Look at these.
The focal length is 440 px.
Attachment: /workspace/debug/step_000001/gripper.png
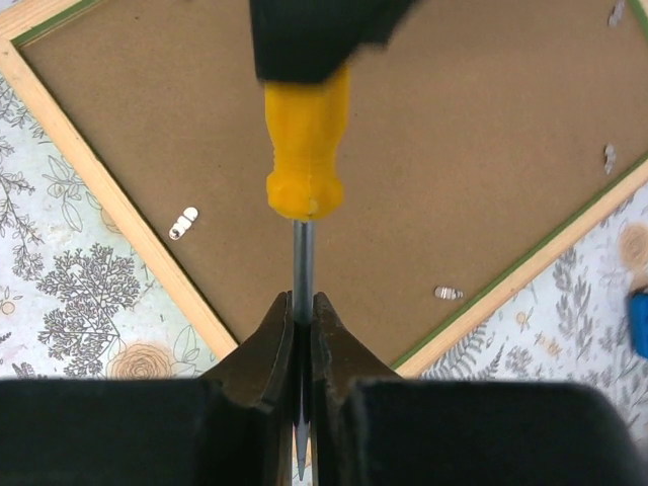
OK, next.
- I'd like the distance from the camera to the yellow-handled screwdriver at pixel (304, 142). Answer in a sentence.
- Looking through the camera, the yellow-handled screwdriver at pixel (304, 142) is about 0.088 m away.
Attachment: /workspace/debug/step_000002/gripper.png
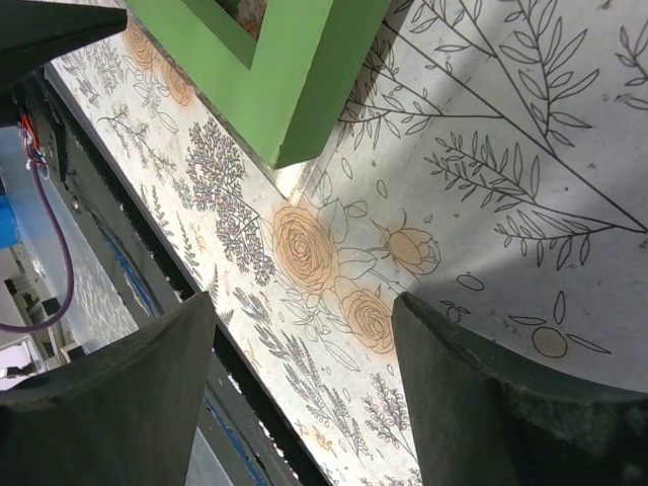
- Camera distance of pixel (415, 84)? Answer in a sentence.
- Pixel (415, 84) lies at roughly 0.122 m from the camera.
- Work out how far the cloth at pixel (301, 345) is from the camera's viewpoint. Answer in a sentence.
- From where the picture was taken, the cloth at pixel (301, 345) is about 0.212 m away.
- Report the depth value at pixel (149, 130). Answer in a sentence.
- Pixel (149, 130) has a depth from the camera of 0.251 m.
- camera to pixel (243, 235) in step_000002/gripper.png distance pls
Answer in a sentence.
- Pixel (243, 235) in step_000002/gripper.png has a depth from the camera of 0.215 m.
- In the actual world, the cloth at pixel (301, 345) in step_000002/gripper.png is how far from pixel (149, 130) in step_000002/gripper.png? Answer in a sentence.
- Measured point to point, the cloth at pixel (301, 345) in step_000002/gripper.png and pixel (149, 130) in step_000002/gripper.png are 0.152 m apart.
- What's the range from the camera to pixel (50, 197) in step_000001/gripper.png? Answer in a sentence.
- The camera's distance to pixel (50, 197) in step_000001/gripper.png comes out to 0.265 m.
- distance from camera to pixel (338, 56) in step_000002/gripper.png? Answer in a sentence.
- The camera's distance to pixel (338, 56) in step_000002/gripper.png comes out to 0.113 m.
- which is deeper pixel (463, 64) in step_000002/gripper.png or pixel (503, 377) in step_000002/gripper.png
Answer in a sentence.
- Out of pixel (463, 64) in step_000002/gripper.png and pixel (503, 377) in step_000002/gripper.png, the one further from the camera is pixel (463, 64) in step_000002/gripper.png.
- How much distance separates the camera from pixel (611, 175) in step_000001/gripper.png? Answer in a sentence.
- From the lens, pixel (611, 175) in step_000001/gripper.png is about 0.364 m away.
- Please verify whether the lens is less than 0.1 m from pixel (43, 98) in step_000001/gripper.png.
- No
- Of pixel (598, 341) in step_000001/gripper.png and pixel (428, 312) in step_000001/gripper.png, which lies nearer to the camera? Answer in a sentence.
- Of pixel (598, 341) in step_000001/gripper.png and pixel (428, 312) in step_000001/gripper.png, nearest the camera position is pixel (428, 312) in step_000001/gripper.png.
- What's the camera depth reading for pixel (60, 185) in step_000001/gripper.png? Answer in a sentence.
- The depth of pixel (60, 185) in step_000001/gripper.png is 0.267 m.
